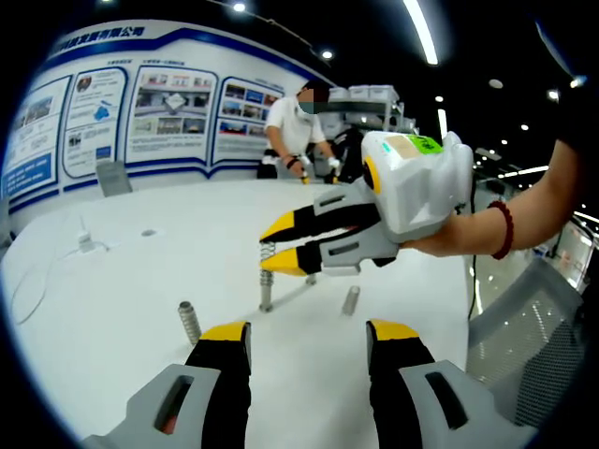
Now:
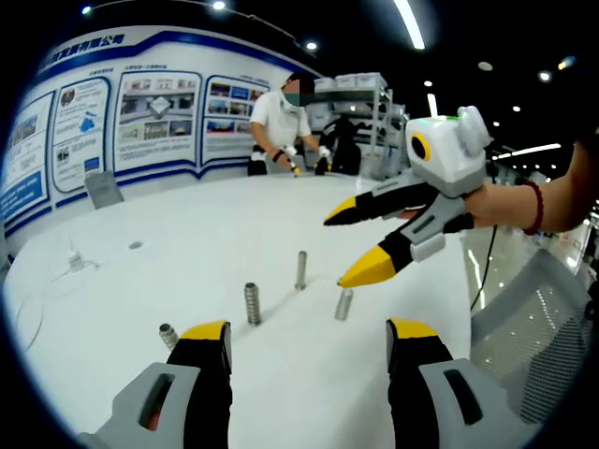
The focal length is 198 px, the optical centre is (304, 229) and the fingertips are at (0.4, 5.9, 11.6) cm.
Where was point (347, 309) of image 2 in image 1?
[354, 305]
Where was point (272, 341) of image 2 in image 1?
[283, 329]
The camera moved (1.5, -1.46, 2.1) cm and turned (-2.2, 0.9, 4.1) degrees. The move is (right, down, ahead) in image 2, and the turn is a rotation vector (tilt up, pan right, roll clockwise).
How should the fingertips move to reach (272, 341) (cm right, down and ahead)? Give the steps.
Same point in image 1: (283, 329)
Lens distortion: too large to triangulate
Depth by eye ≈ 19.1 cm
Right of the camera ≈ -3.5 cm
Down from the camera ≈ 12.4 cm
Offset = (right, down, depth) - fingertips = (-3.5, 12.4, 19.1) - (0.4, 5.9, 11.6) = (-3.9, 6.5, 7.5) cm
Would closing now pinch that exact spot? no
